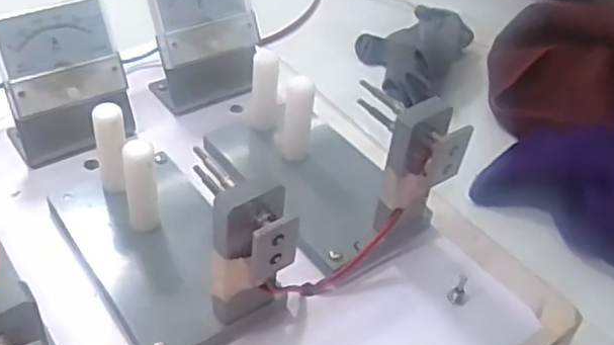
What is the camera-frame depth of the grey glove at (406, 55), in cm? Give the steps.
Opposite edges: (382, 88), (464, 23)
Real size parallel to the image plane ≈ 9.2 cm
Size in the image = sqrt((464 - 382)^2 + (88 - 23)^2) = 105 px
Focal length ≈ 670 px
Distance from the camera = focal length * real size / size in the image = 670 * 9.2 / 105 = 58.7 cm
